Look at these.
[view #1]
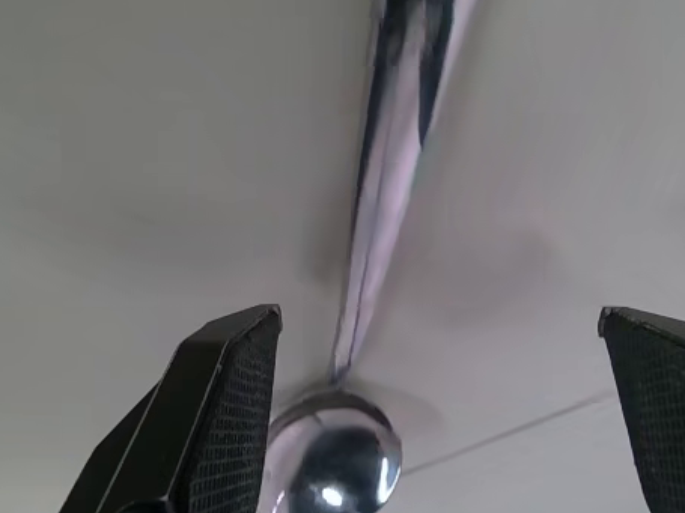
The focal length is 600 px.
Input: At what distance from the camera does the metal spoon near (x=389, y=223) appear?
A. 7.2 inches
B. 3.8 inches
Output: B
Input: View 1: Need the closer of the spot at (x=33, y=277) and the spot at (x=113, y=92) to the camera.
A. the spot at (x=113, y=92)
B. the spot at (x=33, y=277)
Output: A
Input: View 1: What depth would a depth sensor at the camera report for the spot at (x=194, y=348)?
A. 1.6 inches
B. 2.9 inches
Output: B
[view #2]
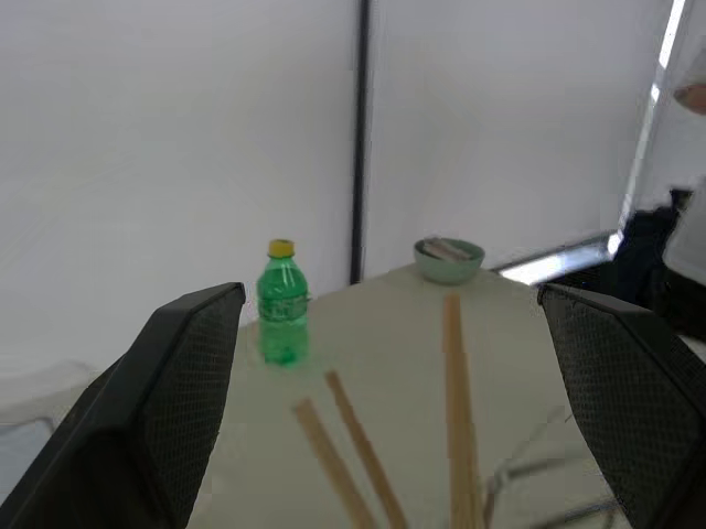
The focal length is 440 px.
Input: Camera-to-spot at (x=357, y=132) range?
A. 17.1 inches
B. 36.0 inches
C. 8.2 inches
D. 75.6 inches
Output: B
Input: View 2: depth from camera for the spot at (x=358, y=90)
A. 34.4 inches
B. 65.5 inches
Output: A
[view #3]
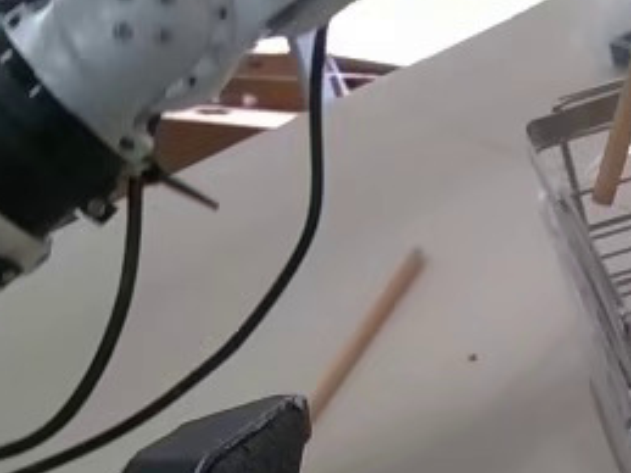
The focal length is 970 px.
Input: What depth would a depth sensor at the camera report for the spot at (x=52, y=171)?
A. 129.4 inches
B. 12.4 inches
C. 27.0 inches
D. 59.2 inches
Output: B
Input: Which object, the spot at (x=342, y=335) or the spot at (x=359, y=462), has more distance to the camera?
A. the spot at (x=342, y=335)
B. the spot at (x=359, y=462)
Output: A
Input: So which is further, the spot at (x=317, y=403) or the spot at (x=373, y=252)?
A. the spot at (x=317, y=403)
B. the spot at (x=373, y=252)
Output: B
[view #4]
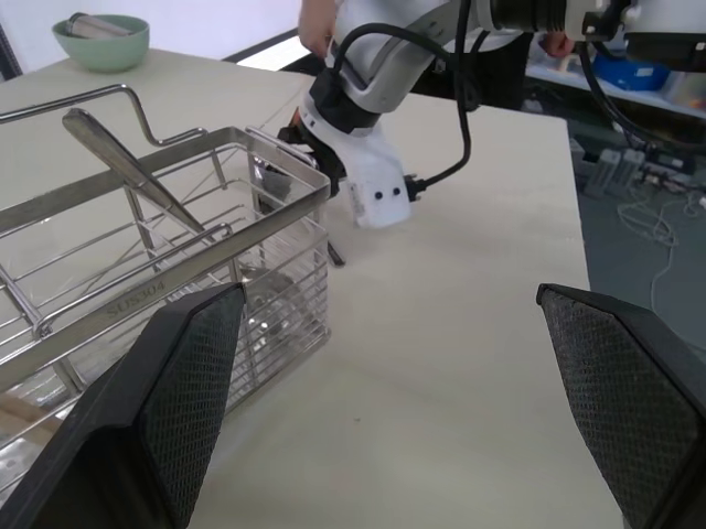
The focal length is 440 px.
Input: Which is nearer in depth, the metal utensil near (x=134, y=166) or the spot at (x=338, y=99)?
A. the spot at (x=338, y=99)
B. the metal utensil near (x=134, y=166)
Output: B
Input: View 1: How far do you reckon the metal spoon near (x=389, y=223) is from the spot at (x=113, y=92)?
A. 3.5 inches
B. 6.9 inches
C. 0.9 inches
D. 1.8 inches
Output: D
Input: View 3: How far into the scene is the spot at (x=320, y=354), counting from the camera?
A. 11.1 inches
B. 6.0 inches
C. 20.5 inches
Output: C
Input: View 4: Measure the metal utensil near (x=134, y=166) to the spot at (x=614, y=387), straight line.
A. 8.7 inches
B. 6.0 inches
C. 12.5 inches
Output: A
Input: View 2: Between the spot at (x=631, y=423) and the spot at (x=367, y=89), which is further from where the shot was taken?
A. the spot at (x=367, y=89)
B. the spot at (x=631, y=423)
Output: A
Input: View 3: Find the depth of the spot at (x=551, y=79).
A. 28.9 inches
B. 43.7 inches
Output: A
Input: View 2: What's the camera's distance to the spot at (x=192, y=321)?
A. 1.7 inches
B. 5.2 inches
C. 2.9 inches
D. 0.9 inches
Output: C
